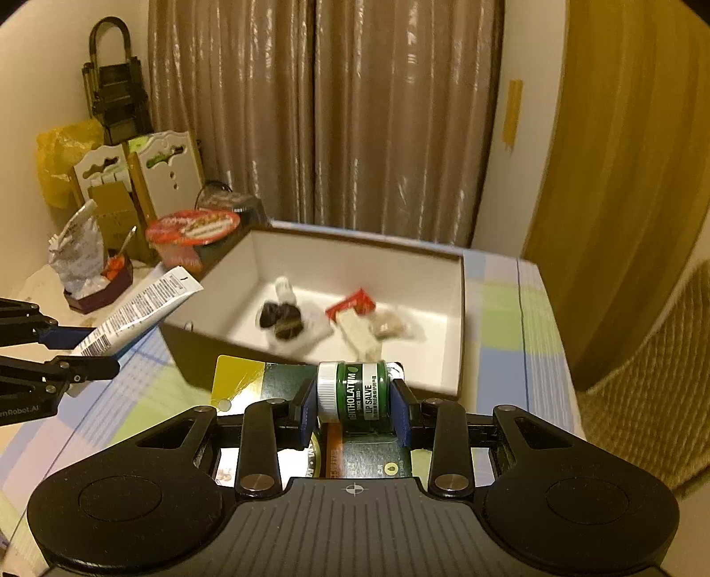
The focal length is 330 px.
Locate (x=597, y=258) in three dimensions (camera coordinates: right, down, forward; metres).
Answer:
(0.580, -0.118, 0.632)

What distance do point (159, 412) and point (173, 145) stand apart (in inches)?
45.83

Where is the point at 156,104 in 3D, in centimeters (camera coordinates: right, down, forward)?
(-119.2, -122.5, 145.4)

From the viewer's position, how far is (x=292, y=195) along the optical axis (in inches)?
65.57

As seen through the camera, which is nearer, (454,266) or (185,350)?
(185,350)

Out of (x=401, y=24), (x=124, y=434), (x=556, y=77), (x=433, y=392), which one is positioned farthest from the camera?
(x=401, y=24)

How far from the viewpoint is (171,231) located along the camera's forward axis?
54.9cm

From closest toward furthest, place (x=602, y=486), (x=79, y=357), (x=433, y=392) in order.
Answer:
(x=602, y=486) → (x=79, y=357) → (x=433, y=392)

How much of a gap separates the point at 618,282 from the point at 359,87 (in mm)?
1261

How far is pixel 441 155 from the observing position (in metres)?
1.34

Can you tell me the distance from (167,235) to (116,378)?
0.914 ft

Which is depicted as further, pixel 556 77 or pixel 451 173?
pixel 451 173

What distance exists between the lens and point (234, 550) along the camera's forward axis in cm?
3.8

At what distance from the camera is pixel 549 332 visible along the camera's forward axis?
497 mm

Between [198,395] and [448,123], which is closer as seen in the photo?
[198,395]

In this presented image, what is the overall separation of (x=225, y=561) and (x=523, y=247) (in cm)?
79.7

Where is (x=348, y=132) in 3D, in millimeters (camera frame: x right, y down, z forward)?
(-31, -820, 1409)

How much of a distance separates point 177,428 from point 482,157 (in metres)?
1.50

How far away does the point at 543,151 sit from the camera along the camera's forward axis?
1.878 feet

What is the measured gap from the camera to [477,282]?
1.964 ft

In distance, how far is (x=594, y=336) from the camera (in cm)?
76.4

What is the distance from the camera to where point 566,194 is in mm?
572

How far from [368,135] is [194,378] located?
1367mm
